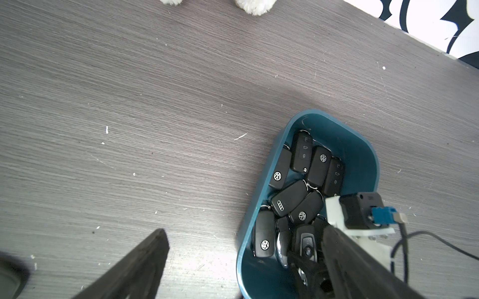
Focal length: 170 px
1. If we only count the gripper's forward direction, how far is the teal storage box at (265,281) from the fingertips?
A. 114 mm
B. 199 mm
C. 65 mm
C. 65 mm
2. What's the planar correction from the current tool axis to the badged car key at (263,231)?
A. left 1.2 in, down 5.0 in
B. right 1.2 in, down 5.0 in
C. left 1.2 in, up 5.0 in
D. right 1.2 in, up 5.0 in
B. right 1.2 in, down 5.0 in
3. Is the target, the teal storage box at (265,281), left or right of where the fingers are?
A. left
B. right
B. right
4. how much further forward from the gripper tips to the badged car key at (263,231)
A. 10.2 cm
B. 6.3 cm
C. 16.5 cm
A. 10.2 cm
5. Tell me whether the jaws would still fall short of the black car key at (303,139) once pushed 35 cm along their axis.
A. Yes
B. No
B. No
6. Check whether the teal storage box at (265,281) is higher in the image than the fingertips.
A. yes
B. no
B. no
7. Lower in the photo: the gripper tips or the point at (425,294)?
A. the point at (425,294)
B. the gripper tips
A. the point at (425,294)
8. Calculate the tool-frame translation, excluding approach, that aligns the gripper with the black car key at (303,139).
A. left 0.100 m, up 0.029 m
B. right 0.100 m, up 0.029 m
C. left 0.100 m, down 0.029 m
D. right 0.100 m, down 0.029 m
D. right 0.100 m, down 0.029 m
